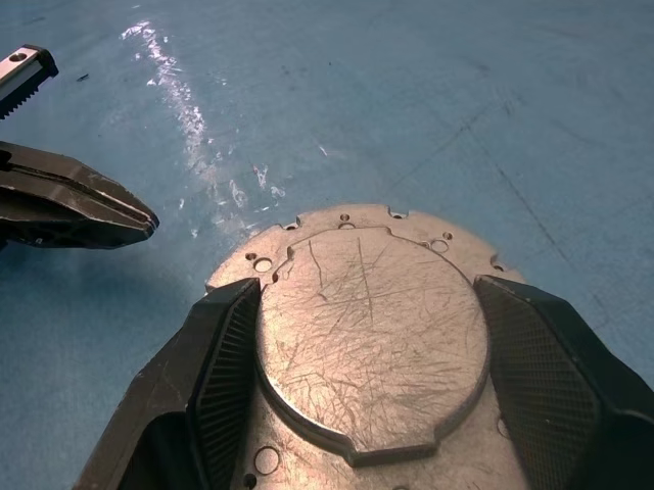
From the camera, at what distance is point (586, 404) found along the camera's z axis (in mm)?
63

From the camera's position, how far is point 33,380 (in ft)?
0.49

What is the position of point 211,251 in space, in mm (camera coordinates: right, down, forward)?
(-48, 3, 174)

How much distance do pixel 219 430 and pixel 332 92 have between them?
203 mm

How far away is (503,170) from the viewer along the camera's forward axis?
7.30 inches

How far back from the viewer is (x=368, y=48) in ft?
0.84

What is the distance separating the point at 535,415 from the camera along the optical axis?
0.07 m

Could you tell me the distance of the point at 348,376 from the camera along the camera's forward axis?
0.276ft

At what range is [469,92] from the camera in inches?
8.63

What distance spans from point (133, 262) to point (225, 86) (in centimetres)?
12.9

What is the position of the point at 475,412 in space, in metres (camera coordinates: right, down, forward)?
(0.032, 0.035, 0.084)

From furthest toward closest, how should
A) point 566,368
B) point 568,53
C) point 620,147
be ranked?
point 568,53 → point 620,147 → point 566,368

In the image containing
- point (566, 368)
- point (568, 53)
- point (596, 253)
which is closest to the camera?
point (566, 368)

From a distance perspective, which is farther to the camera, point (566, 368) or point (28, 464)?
point (28, 464)

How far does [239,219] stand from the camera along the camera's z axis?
18.3 cm

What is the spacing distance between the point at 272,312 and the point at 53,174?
104 mm

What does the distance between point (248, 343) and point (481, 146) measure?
6.18 inches

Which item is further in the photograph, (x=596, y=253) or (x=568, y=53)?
(x=568, y=53)

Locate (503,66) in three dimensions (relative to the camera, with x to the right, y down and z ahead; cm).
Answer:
(10.4, -10.2, 22.9)

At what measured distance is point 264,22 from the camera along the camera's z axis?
0.29 metres

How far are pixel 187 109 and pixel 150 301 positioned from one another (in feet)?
0.41

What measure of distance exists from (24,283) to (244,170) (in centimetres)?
11.0

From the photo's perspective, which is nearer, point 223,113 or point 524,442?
point 524,442
